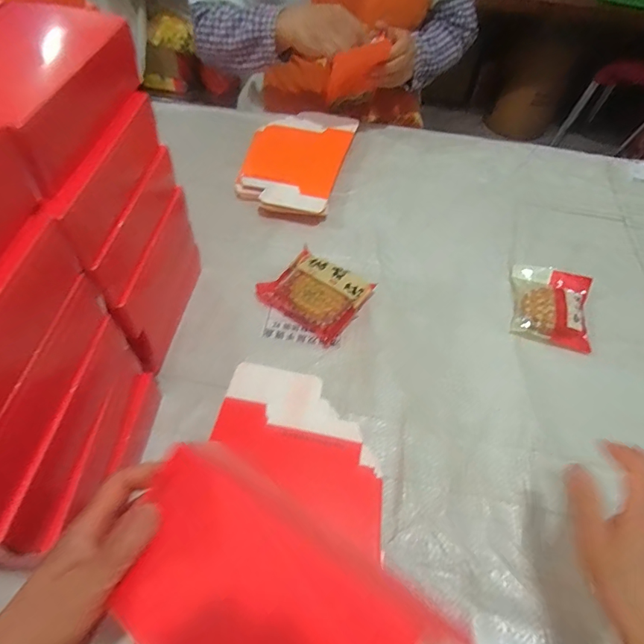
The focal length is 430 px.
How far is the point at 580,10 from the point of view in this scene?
169.2 cm

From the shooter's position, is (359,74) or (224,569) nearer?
(224,569)

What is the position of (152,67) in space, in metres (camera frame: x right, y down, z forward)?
(-0.895, -1.343, 2.270)

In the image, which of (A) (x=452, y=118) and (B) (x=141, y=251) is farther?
(A) (x=452, y=118)

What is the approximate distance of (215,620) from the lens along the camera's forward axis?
0.698ft

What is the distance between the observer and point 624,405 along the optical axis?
505 mm

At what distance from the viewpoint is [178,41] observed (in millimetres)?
2106

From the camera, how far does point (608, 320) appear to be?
1.919ft

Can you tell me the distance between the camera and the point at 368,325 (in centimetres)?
55.7

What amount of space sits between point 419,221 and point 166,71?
2165 millimetres

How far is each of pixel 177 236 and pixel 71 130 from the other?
7.09 inches

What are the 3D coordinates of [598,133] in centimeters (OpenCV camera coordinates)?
(131.6, -89.7, 205.1)

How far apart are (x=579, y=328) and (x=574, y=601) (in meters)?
0.315

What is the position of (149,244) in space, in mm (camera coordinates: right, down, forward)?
(-164, -74, 410)

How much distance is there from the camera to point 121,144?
0.347m

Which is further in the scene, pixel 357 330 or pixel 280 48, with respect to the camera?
pixel 280 48

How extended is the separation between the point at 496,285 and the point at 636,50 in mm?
1868

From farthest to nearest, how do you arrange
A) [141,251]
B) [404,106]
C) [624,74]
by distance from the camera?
[624,74] > [404,106] > [141,251]

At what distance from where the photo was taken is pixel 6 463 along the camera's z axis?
0.252 meters

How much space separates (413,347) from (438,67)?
660 mm

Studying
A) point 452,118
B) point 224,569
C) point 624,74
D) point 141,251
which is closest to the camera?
point 224,569

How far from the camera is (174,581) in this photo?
8.94 inches

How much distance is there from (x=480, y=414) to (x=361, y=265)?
261 mm
